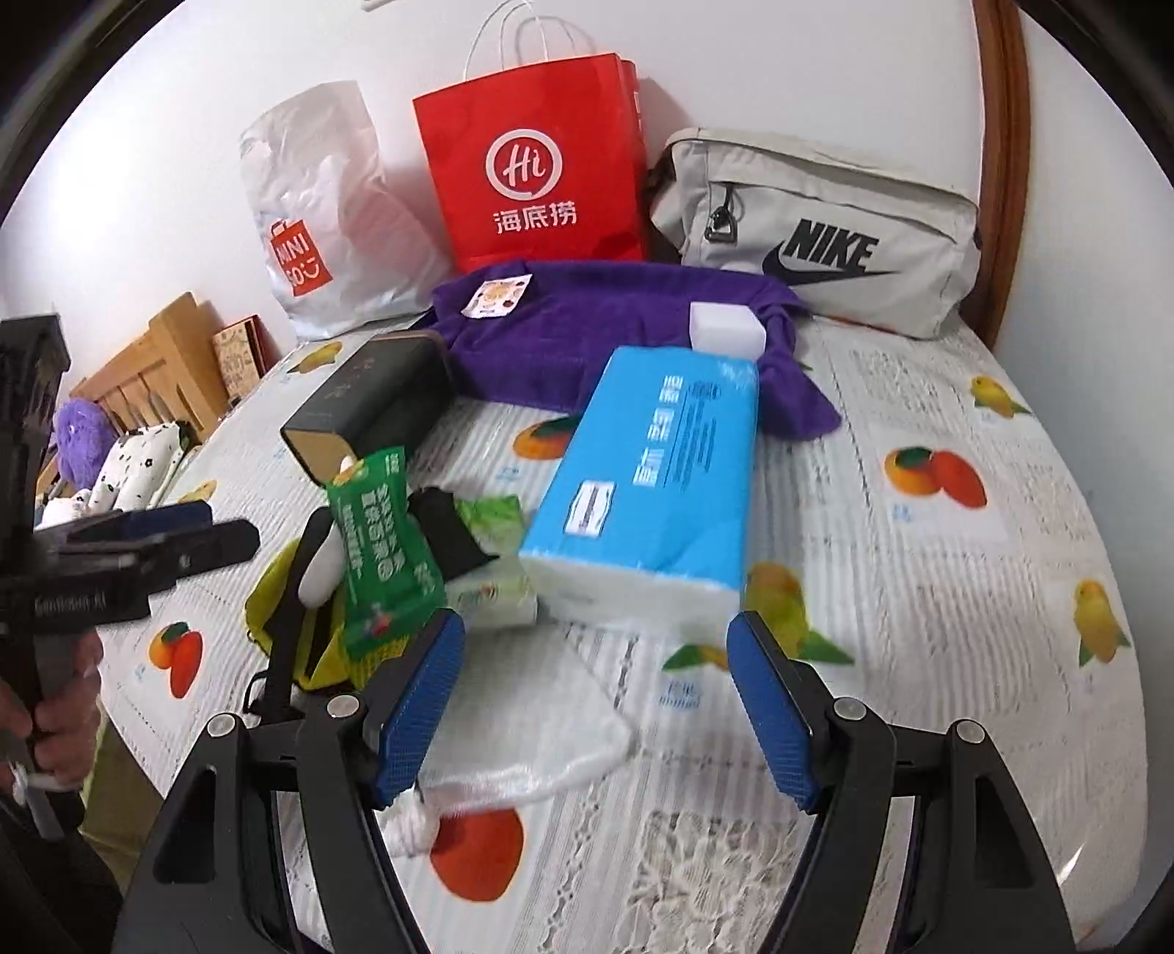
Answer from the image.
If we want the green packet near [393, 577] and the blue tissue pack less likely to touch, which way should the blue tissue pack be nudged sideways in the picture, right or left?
right
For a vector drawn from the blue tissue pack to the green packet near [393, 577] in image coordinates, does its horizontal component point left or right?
left
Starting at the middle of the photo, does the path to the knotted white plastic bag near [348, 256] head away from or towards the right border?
away from
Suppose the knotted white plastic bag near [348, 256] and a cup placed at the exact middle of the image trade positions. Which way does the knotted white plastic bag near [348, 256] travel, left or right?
right
